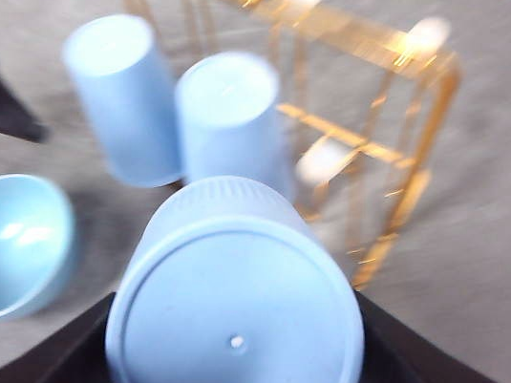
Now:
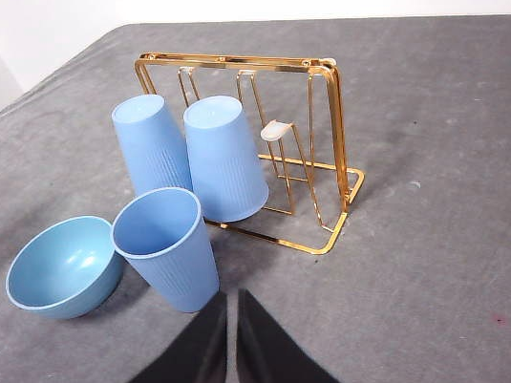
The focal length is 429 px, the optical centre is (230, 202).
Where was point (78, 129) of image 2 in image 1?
[42, 0]
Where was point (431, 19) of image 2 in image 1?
out of view
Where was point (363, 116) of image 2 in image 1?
hidden
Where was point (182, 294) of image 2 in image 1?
hidden
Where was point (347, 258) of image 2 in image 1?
hidden
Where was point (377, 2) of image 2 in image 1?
out of view
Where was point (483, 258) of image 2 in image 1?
out of view
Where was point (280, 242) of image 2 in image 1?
hidden
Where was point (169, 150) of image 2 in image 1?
[155, 119]
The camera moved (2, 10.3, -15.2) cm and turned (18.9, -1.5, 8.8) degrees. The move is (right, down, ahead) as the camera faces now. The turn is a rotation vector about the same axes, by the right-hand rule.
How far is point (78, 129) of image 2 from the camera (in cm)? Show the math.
In image 1: (42, 0)
Lens distortion: small
Without the rotation = (42, 0) rotated by (-18.9, 1.5, -8.8) degrees = (54, 182)
Shift in y = 182 - 129 = 53 px
Pixels from centre = 182 - 202 = -20 px
Depth = (focal length * move down - pixels from centre * move ahead) / shift = (429 * 10.3 - (-20) * (-15.2)) / 53 = (4418.7 - 304) / 53 = 4114.7 / 53 = 77.6 cm
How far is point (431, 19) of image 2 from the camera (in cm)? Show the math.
In image 1: out of view, so can't triangulate
Estimated depth ≈ 70.1 cm
